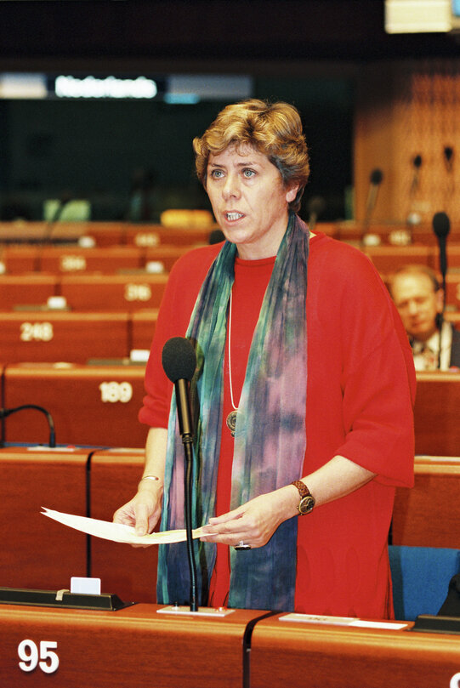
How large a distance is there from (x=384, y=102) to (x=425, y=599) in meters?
13.5

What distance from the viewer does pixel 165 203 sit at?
18.9m

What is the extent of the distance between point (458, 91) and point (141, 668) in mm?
14863

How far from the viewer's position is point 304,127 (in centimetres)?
291

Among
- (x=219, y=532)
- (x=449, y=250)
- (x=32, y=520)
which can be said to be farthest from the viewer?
(x=449, y=250)

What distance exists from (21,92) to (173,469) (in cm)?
1520

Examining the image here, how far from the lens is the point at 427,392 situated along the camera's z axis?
4.83 meters

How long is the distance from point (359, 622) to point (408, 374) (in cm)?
62

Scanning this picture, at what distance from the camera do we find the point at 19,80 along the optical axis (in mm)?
17573

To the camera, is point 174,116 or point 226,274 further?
point 174,116

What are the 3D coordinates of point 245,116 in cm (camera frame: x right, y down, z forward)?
(2, -36, 276)

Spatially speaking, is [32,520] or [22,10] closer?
[32,520]

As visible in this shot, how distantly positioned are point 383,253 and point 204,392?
7118 mm

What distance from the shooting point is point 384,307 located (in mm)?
2691

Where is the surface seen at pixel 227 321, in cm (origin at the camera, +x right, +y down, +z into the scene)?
(0, -4, 290)

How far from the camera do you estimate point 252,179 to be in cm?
277

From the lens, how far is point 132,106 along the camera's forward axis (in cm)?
1894

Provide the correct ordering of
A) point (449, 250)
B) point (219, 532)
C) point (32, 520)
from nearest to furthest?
1. point (219, 532)
2. point (32, 520)
3. point (449, 250)

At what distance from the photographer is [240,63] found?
17.1m

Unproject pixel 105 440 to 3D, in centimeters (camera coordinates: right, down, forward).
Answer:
(-37, 28, 518)

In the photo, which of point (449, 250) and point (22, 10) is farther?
point (22, 10)

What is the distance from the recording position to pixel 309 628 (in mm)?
2112

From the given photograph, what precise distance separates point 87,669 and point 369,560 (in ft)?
2.05
